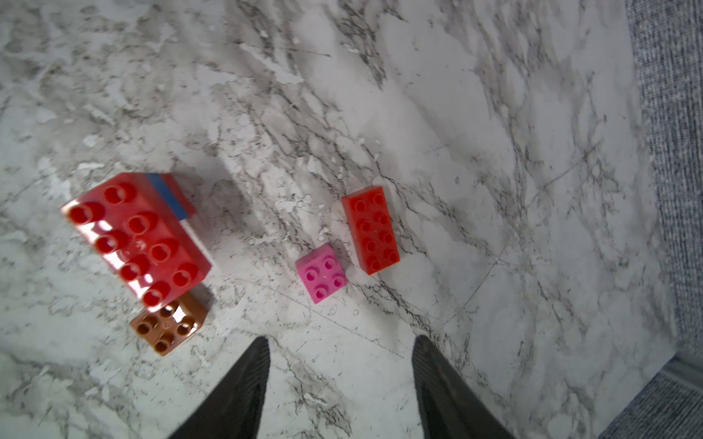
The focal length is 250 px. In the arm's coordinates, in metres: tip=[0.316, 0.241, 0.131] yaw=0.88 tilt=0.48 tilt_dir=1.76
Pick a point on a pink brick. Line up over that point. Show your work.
Pink brick: pixel (320, 274)
Spot straight below the gripper: (303, 270)
Gap right in the picture ≈ 0.013 m
Gap up in the picture ≈ -0.005 m
Picture right, in the arm's axes = (cos(yaw), sin(yaw)) = (cos(0.88), sin(0.88)) = (0.637, 0.771)
Picture up, in the arm's axes = (-sin(yaw), cos(yaw)) = (-0.771, 0.637)
Move = gap right × picture right + gap up × picture up = 0.013 × (0.637, 0.771) + (-0.005) × (-0.771, 0.637) = (0.012, 0.007) m
New position = tip + move = (0.316, 0.241) + (0.012, 0.007) = (0.328, 0.248) m
Distance to move = √(0.012² + 0.007²) = 0.014 m
Lined up before the move (within 0.02 m)? 0.014 < 0.02, so yes
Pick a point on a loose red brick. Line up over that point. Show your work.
Loose red brick: pixel (371, 229)
Spot straight below the gripper: (303, 270)
Gap right in the picture ≈ 0.055 m
Gap up in the picture ≈ 0.028 m
Picture right, in the arm's axes = (cos(yaw), sin(yaw)) = (cos(0.88), sin(0.88)) = (0.637, 0.771)
Picture up, in the arm's axes = (-sin(yaw), cos(yaw)) = (-0.771, 0.637)
Move = gap right × picture right + gap up × picture up = 0.055 × (0.637, 0.771) + 0.028 × (-0.771, 0.637) = (0.013, 0.060) m
New position = tip + move = (0.316, 0.241) + (0.013, 0.060) = (0.329, 0.301) m
Distance to move = √(0.013² + 0.060²) = 0.061 m
Lined up before the move (within 0.02 m)? 0.061 ≥ 0.02, so no
